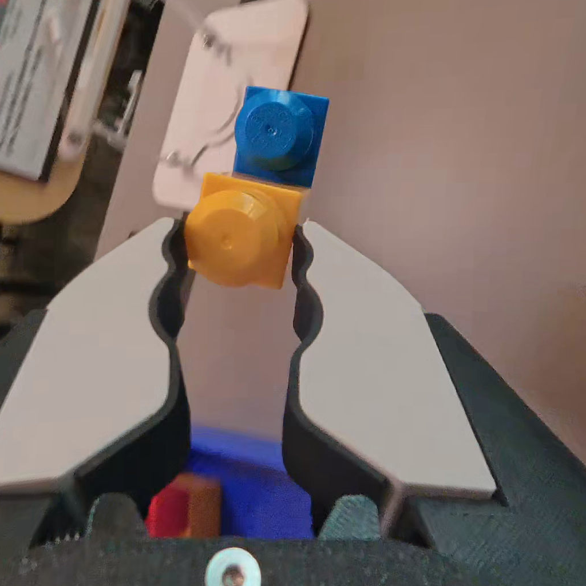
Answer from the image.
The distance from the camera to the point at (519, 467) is 71 mm.
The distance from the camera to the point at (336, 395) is 78 mm.
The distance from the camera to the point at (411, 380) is 82 mm.
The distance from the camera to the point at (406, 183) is 360 mm.
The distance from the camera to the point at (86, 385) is 73 mm.
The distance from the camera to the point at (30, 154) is 328 mm.
